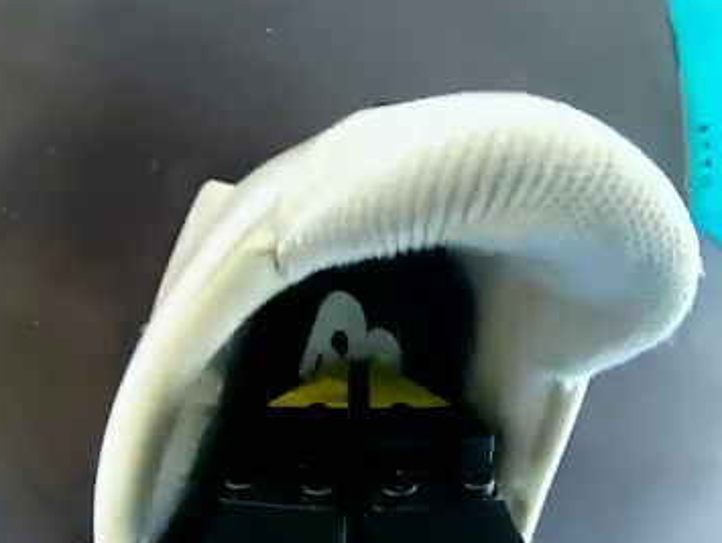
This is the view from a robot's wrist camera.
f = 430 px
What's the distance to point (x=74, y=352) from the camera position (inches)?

Close to 4.6 inches.

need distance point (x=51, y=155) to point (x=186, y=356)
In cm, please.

My estimate is 11.2 centimeters.

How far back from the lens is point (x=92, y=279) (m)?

Point (x=92, y=279) sits about 0.119 meters away.

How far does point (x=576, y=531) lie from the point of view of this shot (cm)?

Depth: 18.7 centimeters.

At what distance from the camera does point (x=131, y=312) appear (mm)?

Looks like 124 millimeters.

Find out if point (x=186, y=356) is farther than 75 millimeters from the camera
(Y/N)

N.

